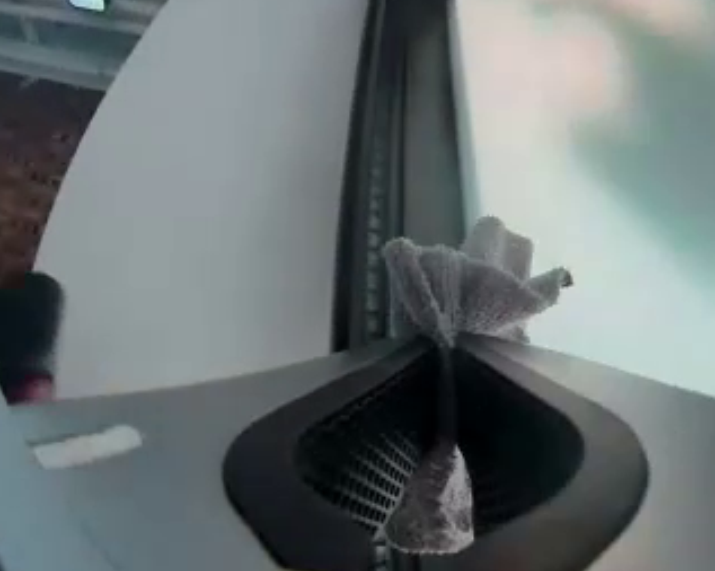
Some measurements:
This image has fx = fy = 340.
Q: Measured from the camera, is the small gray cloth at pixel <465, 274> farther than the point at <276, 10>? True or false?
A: false
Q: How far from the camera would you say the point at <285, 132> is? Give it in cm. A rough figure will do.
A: 39 cm
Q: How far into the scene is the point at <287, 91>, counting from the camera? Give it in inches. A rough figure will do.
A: 16 in
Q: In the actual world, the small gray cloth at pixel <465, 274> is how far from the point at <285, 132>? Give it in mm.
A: 348 mm
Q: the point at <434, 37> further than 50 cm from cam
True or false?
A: false
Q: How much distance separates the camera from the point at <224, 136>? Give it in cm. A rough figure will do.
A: 37 cm
